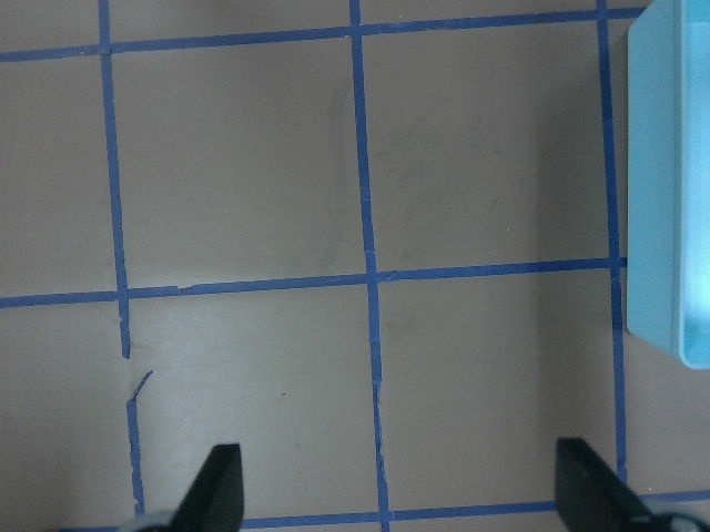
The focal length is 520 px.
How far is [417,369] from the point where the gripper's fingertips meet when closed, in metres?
0.36

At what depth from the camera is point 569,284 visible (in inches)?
19.95

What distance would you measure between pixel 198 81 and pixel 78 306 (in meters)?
0.25

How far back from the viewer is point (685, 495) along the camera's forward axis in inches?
20.25

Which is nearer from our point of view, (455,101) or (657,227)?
(657,227)

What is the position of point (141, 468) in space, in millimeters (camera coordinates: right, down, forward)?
(-218, 205, 521)

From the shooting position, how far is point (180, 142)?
0.50 meters

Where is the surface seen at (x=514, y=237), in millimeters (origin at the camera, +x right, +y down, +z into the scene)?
(153, -28, 505)

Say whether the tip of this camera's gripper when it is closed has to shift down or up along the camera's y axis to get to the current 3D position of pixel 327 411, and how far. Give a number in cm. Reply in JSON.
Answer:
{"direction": "down", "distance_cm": 8.8}

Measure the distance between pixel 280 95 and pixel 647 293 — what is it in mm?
388

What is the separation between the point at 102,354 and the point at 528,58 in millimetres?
510

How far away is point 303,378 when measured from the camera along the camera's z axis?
51.4 cm

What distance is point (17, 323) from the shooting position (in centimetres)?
51.5

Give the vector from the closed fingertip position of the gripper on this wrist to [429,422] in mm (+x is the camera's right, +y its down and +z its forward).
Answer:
(61, 99, 354)

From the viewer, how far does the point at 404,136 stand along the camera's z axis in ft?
1.65

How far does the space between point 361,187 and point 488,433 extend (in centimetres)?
27.5

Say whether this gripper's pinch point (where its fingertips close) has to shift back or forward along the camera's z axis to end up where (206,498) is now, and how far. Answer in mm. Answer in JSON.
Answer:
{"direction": "back", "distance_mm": 44}

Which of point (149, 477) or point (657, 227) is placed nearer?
point (657, 227)

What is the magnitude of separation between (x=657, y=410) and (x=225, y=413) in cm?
43.0

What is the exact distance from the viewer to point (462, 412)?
514 mm

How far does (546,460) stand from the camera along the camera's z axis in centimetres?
51.5

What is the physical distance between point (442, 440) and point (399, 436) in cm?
4.2

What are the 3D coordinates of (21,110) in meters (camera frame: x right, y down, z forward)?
(-0.330, -0.153, 0.504)

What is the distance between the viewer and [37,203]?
1.669 ft
